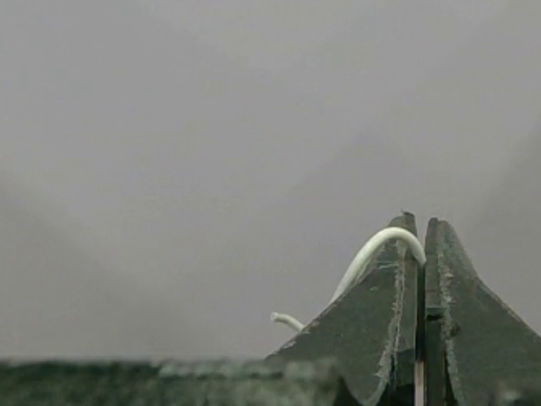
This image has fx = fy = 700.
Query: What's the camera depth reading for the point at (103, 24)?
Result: 24.6 inches
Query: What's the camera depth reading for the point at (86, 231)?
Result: 27.0 inches
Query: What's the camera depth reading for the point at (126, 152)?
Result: 26.4 inches
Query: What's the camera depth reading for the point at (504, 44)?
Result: 28.9 inches
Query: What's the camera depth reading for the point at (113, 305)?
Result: 28.3 inches
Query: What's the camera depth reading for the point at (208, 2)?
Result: 25.1 inches
